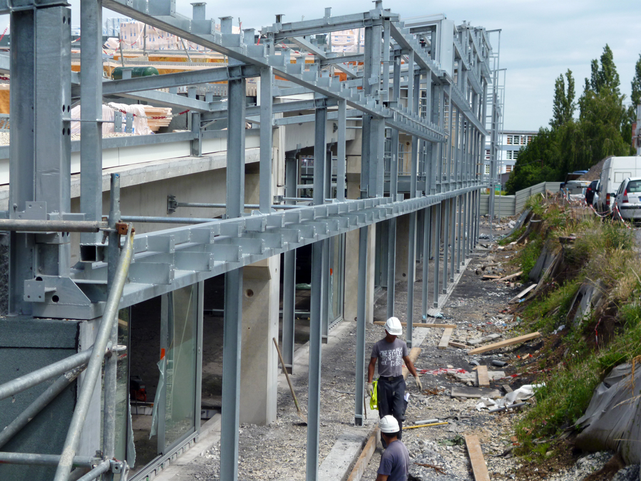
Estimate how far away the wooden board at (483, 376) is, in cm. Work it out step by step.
Edges: (481, 365), (484, 386)
True size ≈ 39.8 cm
Size in pixels = √((484 - 481)² + (386 - 365)²) = 21 px
Focal length ≈ 680 px
Depth = focal length · true size / size in pixels = 680 · 39.8 / 21 = 1288.8 cm
